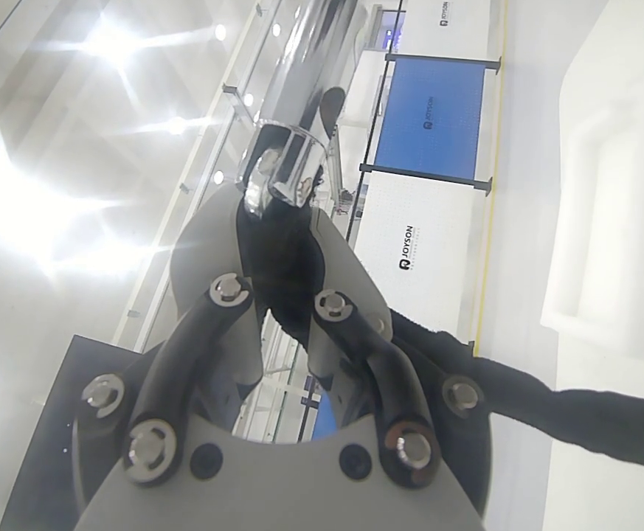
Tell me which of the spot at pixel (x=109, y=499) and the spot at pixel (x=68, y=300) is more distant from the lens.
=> The spot at pixel (x=68, y=300)
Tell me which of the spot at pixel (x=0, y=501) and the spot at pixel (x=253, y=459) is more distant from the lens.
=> The spot at pixel (x=0, y=501)
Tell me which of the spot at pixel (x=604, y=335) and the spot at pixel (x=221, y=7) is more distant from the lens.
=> The spot at pixel (x=221, y=7)
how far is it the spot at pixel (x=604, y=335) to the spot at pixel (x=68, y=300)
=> 4.49 m
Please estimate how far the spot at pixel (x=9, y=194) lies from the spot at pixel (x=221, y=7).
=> 3.68 m
